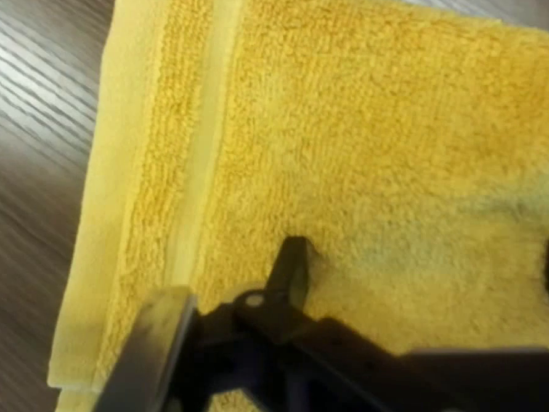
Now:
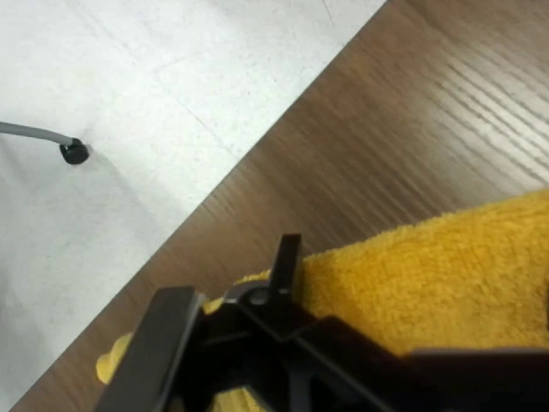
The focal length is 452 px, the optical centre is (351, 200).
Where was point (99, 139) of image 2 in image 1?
out of view
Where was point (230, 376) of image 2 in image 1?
on the gripper
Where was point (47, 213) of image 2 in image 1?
out of view
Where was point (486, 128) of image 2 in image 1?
out of view
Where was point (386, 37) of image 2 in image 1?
out of view
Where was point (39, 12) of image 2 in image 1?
out of view
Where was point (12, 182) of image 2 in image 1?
out of view
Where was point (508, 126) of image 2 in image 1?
out of view
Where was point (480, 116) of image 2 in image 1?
out of view
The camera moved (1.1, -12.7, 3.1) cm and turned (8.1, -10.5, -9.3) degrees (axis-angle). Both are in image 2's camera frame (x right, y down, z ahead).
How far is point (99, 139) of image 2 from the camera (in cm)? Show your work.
Same point in image 1: out of view, so can't triangulate
Depth ≈ 105.8 cm
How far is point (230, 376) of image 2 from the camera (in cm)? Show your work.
Same point in image 1: it moves with the camera, so can't triangulate
Depth ≈ 10.6 cm
